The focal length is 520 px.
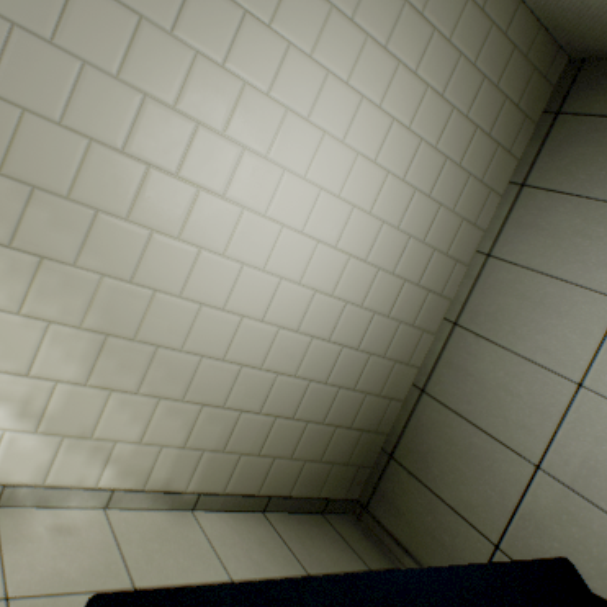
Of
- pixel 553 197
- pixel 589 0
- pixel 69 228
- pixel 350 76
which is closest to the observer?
pixel 69 228

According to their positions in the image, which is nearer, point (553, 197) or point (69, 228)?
point (69, 228)

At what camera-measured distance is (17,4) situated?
1621 mm

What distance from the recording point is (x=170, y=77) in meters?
2.00

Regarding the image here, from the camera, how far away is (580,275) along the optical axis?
3.01m

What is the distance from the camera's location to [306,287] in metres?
2.80

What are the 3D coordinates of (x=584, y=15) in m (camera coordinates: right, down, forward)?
(1.51, -1.56, 2.84)

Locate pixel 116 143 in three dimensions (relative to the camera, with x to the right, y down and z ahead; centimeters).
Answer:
(-74, -64, 197)

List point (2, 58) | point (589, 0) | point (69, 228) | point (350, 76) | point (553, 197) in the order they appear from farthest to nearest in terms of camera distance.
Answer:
1. point (553, 197)
2. point (589, 0)
3. point (350, 76)
4. point (69, 228)
5. point (2, 58)

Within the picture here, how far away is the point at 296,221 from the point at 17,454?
1.64m

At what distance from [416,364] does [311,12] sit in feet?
7.42

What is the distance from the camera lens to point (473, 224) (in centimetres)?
341

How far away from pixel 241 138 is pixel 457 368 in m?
2.03

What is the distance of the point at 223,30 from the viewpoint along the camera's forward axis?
2049 millimetres

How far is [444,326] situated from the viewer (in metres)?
3.55

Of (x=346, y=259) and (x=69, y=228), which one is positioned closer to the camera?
(x=69, y=228)

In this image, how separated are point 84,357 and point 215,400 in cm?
74

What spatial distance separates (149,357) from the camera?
7.89ft

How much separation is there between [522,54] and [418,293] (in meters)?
1.54

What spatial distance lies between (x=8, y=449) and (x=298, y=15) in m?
2.24

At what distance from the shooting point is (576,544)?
275 cm

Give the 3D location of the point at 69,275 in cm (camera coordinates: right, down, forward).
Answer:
(-95, -12, 205)

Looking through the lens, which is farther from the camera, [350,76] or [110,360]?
[350,76]
